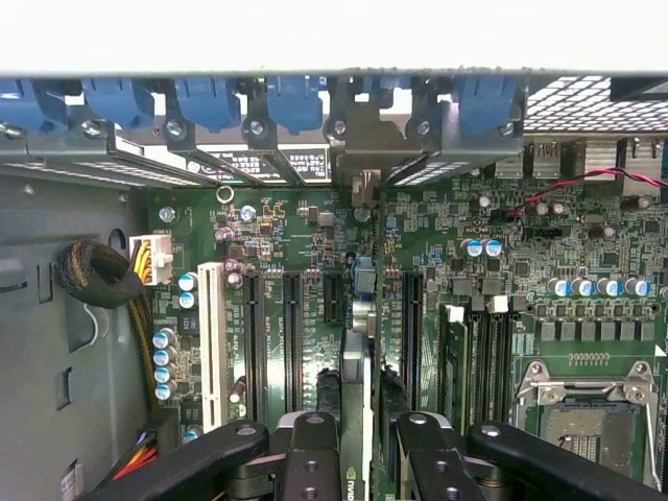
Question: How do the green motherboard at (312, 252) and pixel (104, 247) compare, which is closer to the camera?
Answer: pixel (104, 247)

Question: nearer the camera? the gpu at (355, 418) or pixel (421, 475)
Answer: pixel (421, 475)

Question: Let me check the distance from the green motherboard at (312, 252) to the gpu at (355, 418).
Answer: 0.096 meters

